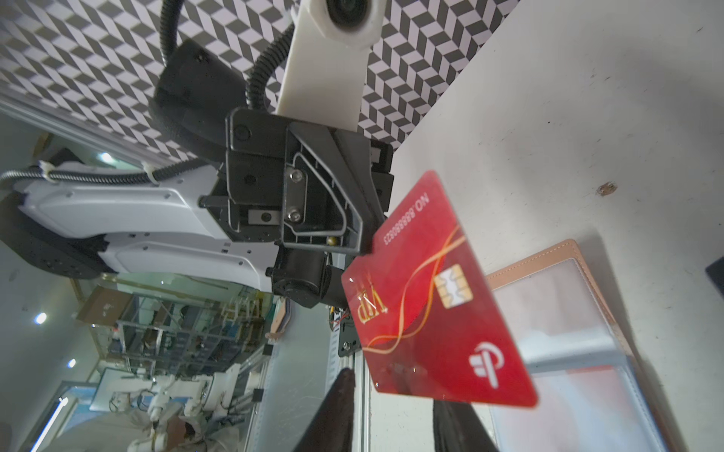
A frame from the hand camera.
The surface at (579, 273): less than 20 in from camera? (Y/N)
Y

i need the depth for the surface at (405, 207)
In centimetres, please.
about 8.1 cm

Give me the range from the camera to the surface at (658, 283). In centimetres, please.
about 15.2 cm

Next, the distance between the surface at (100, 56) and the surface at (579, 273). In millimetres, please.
about 732 mm

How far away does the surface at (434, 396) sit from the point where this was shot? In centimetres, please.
about 7.1 cm

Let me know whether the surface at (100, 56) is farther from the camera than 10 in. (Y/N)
Y

